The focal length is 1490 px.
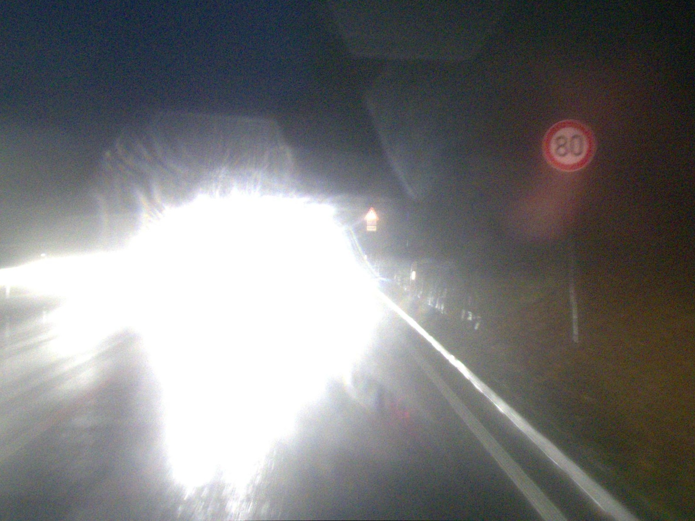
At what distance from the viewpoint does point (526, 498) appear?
9.06m

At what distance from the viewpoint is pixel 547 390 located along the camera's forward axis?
14.2m

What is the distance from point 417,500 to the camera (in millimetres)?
8534

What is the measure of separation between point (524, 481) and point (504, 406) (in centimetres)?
431

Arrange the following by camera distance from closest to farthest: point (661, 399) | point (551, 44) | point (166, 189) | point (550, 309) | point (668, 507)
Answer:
1. point (668, 507)
2. point (661, 399)
3. point (551, 44)
4. point (550, 309)
5. point (166, 189)

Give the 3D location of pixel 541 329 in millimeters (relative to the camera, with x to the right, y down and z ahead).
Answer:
(2590, 923, 19923)

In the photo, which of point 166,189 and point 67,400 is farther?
point 166,189

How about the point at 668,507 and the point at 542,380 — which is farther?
the point at 542,380

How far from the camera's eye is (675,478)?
8957 mm

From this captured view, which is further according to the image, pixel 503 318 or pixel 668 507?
pixel 503 318

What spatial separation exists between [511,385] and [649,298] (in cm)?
387

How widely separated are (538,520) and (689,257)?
36.0 ft

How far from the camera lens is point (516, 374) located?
16.0 m

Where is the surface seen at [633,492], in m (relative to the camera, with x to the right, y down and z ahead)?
(1.64, 1.33, 8.57)

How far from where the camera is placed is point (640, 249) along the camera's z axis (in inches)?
834

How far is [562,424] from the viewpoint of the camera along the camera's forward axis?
11.7 metres

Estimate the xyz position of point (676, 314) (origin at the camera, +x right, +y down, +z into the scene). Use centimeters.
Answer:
(360, 59, 1630)

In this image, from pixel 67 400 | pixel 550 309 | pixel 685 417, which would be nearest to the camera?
pixel 685 417

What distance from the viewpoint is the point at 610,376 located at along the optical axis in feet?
47.5

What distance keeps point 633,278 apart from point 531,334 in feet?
5.18

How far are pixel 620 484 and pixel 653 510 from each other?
0.89 m

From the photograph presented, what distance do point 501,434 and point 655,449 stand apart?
5.91ft

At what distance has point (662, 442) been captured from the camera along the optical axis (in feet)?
34.3
